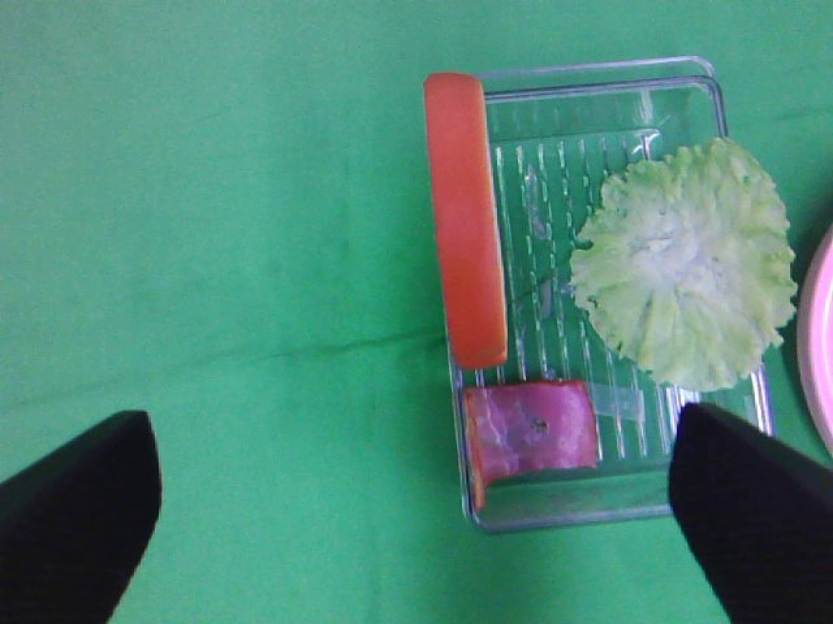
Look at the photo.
Check the distance from my fingertips to the lettuce. (Unit: millimeters)
Answer: 229
